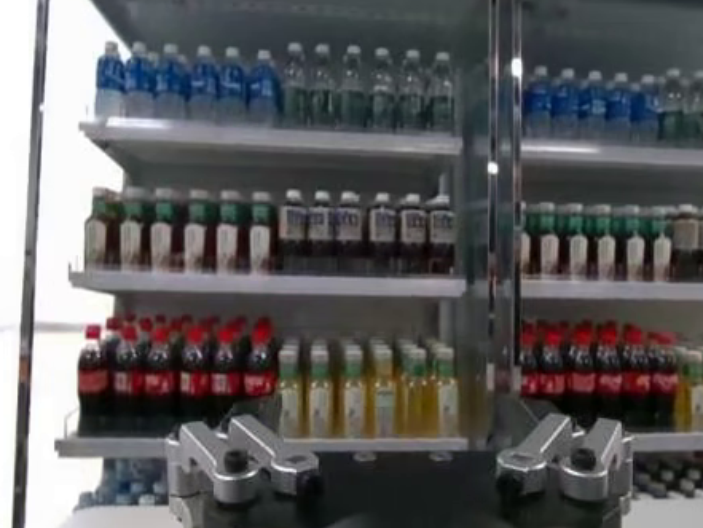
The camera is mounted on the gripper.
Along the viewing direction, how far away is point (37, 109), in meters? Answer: around 1.09 meters
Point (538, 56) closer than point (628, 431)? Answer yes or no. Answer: no
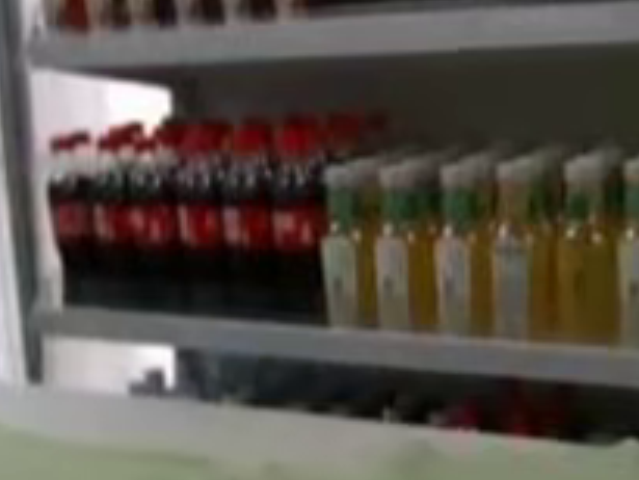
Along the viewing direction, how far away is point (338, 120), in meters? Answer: around 1.38 meters
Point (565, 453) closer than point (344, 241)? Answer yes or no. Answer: yes
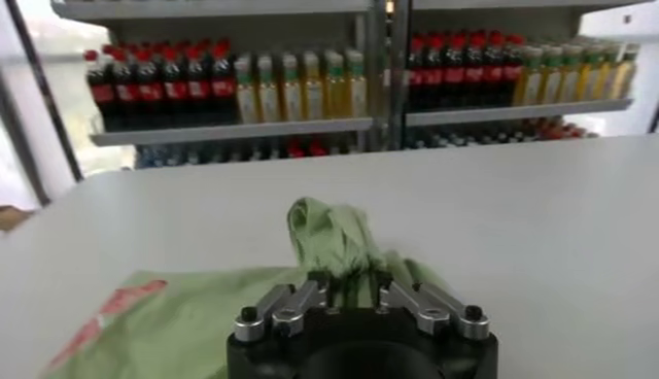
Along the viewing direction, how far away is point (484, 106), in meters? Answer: around 1.19 meters
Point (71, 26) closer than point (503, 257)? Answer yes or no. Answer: no
